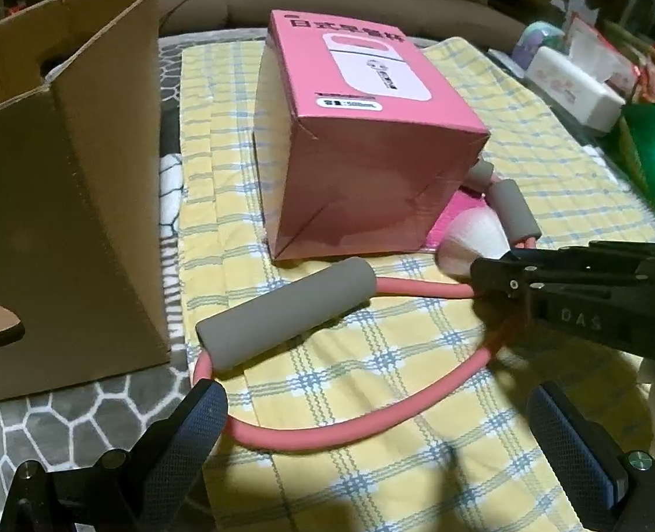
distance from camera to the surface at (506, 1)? 124.4 cm
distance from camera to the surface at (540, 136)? 41.3 cm
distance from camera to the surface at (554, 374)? 19.8 cm
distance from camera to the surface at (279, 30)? 19.6 cm
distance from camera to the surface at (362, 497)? 14.9 cm
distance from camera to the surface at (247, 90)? 37.3 cm
